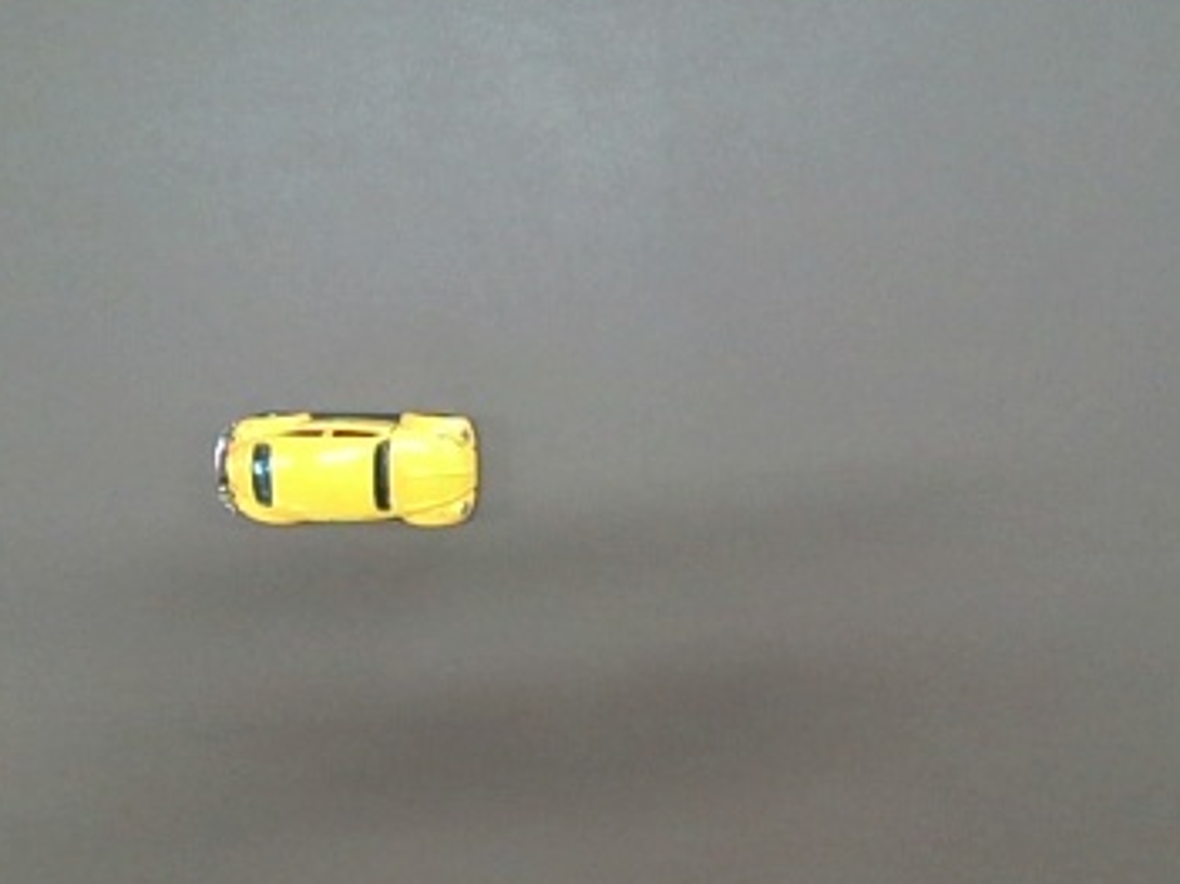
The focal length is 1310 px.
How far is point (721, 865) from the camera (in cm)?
60.3
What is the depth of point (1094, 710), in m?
0.594
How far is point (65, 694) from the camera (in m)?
0.583
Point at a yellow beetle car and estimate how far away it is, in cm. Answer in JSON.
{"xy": [297, 468], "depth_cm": 53.5}
